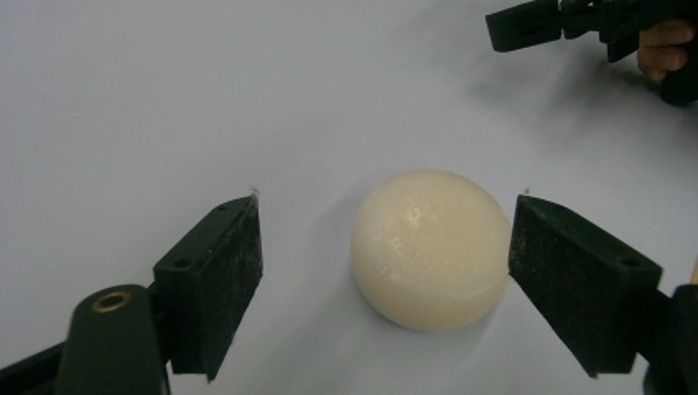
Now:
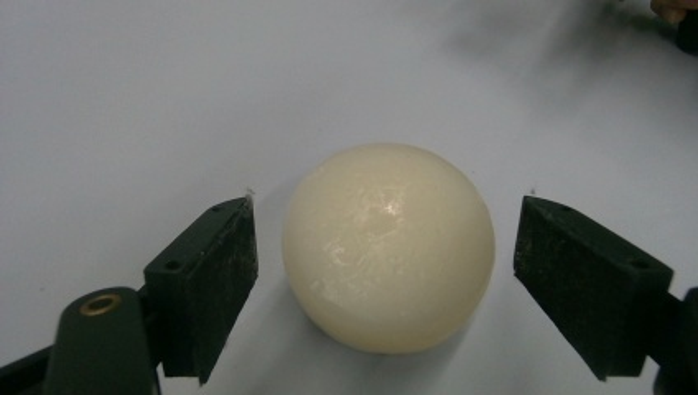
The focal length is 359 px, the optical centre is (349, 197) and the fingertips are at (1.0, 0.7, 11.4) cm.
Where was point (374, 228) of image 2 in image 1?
[425, 230]
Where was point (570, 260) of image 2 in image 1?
[562, 259]
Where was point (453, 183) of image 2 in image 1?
[482, 198]
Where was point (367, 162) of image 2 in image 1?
[416, 182]
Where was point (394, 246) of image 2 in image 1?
[440, 244]
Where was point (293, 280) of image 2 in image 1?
[364, 268]
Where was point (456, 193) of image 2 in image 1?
[484, 206]
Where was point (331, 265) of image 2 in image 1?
[395, 257]
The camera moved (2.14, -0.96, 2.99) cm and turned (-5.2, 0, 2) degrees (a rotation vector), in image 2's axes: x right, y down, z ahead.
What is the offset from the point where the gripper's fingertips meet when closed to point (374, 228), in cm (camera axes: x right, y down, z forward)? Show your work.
Same point in image 1: (425, 230)
Lens distortion: small
With the camera's turn undone = (425, 230) rotated by (5.2, 0, -2) degrees = (425, 195)
Parallax in x = 425 - 374 = 51 px
Pixels from centre = 425 - 349 = 76 px
Depth = (focal length · move right - pixels from centre · move ahead) / parallax = (359 · 2.14 - 76 · 2.99) / 51 = (768.26 - 227.24) / 51 = 541.02 / 51 = 10.6 cm
Right of the camera = (x - centre x) · depth / focal length = (374 - 349) · 10.6 / 359 = 0.7 cm
Down from the camera = (y - centre y) · depth / focal length = (228 - 197) · 10.6 / 359 = 0.9 cm
From the fingertips = (right, down, depth) - fingertips = (0.7, 0.9, 10.6) - (1.0, 0.7, 11.4) = (-0.3, 0.2, -0.8) cm
Between the fingers? yes
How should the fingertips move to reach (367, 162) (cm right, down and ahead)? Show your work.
Same point in image 1: (416, 182)
Lens distortion: small
With the camera's turn undone = (416, 182) rotated by (5.2, 0, -2) degrees = (415, 147)
Parallax in x = 415 - 367 = 48 px
Pixels from centre = 415 - 349 = 66 px
Depth = (focal length · move right - pixels from centre · move ahead) / parallax = (359 · 2.14 - 66 · 2.99) / 48 = (768.26 - 197.34) / 48 = 570.92 / 48 = 11.9 cm
Right of the camera = (x - centre x) · depth / focal length = (367 - 349) · 11.9 / 359 = 0.6 cm
Down from the camera = (y - centre y) · depth / focal length = (162 - 197) · 11.9 / 359 = -1.2 cm
From the fingertips = (right, down, depth) - fingertips = (0.6, -1.2, 11.9) - (1.0, 0.7, 11.4) = (-0.4, -1.9, 0.5) cm
Between the fingers? maybe
